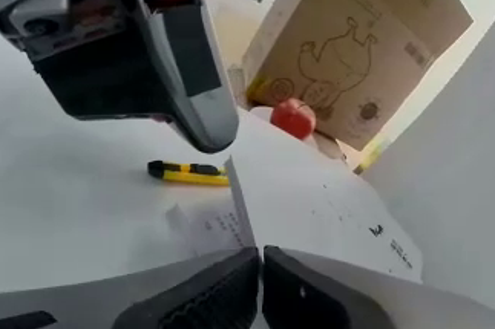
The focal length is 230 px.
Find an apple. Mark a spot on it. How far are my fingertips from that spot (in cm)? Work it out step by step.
Where the fingertips would meet: pixel (245, 245), depth ≈ 10.7 cm
Apple: pixel (290, 118), depth ≈ 37.4 cm
Forward = object depth - fingertip depth = 37.4 - 10.7 = 26.7 cm
Right of the fingertips ≈ 5.7 cm
Down from the fingertips ≈ -8.3 cm
Distance = sqrt(forward^2 + right^2 + down^2) = sqrt(26.7^2 + 5.7^2 + (-8.3)^2) = 28.5 cm
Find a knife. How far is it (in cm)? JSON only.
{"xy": [189, 173], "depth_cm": 16.1}
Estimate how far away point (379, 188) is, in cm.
41.1
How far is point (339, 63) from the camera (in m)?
0.436
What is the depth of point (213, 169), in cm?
17.4
